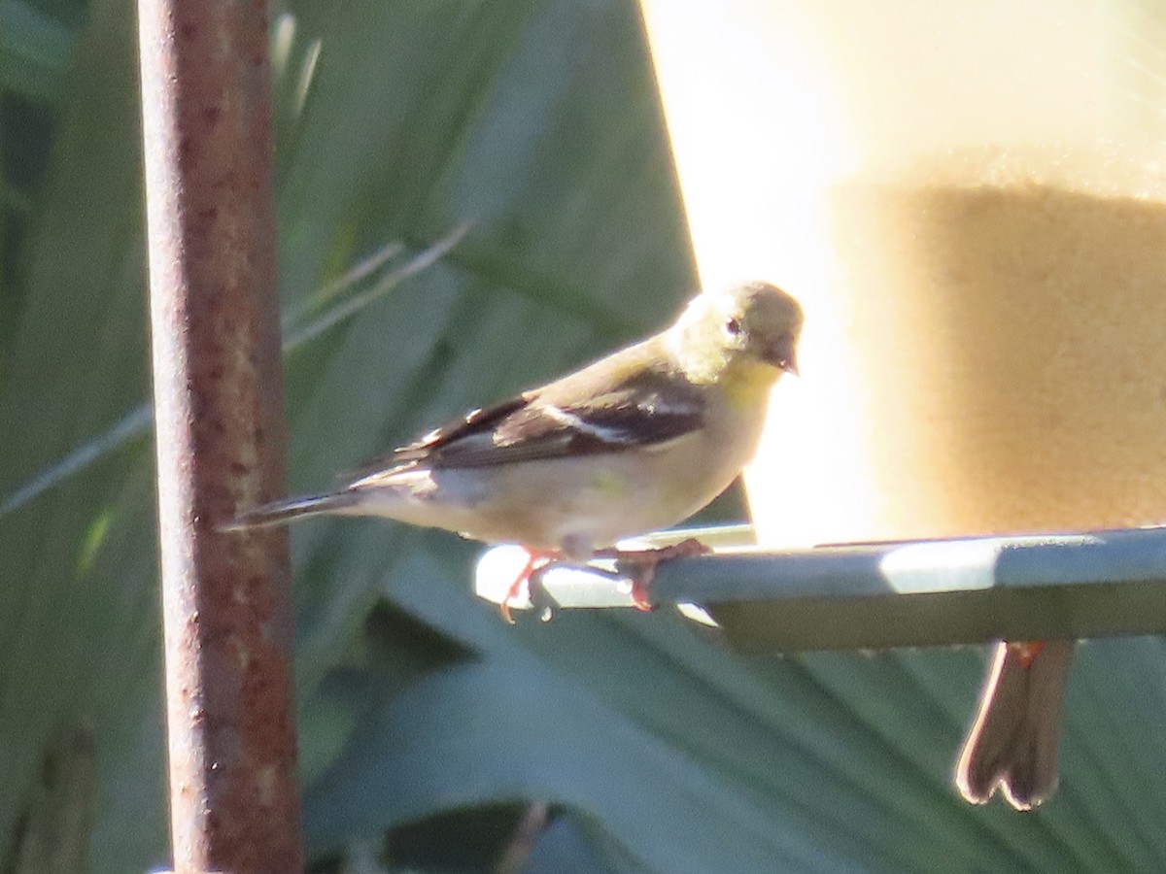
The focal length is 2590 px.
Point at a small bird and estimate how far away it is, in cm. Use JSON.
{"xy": [594, 441], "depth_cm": 50.3}
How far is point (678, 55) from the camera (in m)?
0.464
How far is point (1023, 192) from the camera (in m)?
0.418
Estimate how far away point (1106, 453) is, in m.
0.421
